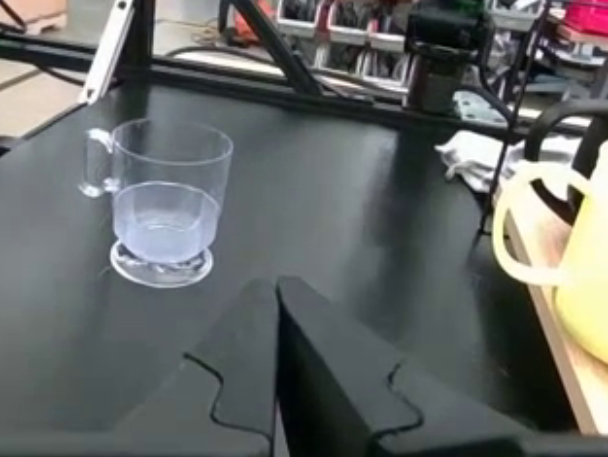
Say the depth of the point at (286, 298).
~9.3 centimeters.

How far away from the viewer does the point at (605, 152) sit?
~29.3 centimeters.

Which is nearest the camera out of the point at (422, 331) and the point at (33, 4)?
The point at (422, 331).

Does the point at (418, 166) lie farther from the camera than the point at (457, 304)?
Yep.

